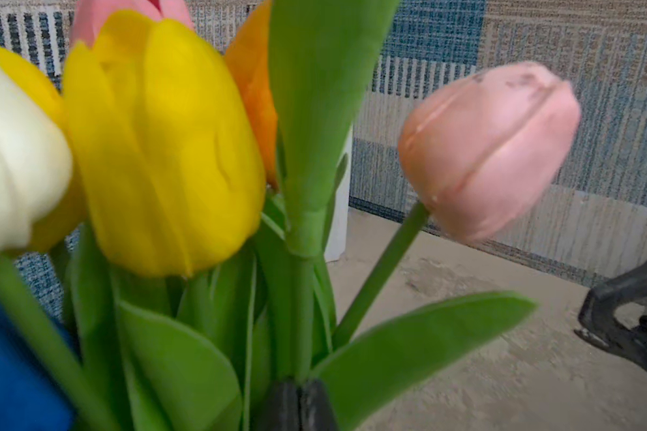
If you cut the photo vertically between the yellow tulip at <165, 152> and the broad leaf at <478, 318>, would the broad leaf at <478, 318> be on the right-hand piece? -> yes
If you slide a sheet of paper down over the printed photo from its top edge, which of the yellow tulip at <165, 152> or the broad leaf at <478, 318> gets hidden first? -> the yellow tulip
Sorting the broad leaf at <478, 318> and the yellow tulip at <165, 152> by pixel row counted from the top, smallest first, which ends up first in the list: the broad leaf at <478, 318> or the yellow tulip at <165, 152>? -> the yellow tulip
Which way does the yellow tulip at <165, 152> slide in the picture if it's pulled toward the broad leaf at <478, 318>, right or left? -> right
